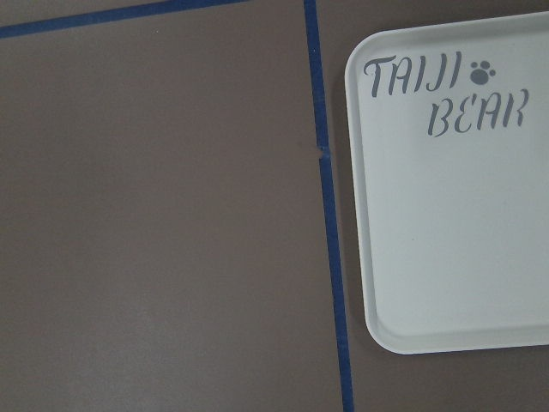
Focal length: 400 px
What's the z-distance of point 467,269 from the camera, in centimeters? Maybe 33.6 centimeters.
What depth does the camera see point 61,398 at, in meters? Depth: 0.383 meters.
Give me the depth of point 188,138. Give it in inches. Around 13.6 inches.
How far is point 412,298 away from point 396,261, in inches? Around 1.4 inches, point to point.
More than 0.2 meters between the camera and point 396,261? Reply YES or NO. YES
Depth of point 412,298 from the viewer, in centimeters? Around 34.2 centimeters.
